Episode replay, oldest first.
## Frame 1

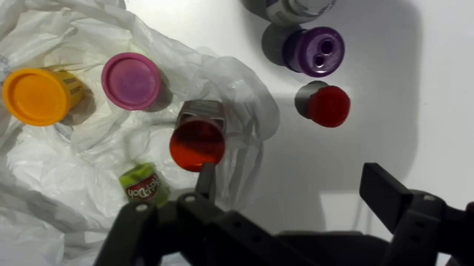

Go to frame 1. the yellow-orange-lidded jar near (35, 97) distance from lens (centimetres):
23.9
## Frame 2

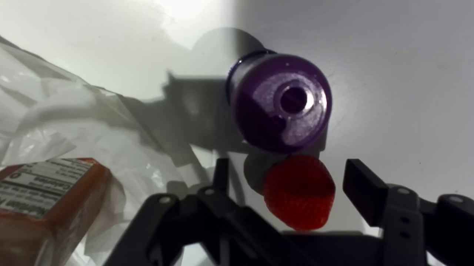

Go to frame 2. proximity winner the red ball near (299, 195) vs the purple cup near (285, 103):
purple cup
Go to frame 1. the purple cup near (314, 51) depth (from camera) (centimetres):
24.8
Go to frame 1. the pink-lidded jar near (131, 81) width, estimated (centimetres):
5.1
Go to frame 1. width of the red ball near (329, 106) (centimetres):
4.3
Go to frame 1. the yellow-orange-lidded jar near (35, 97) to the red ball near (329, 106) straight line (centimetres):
27.8
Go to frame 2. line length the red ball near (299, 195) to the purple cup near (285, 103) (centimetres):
6.4
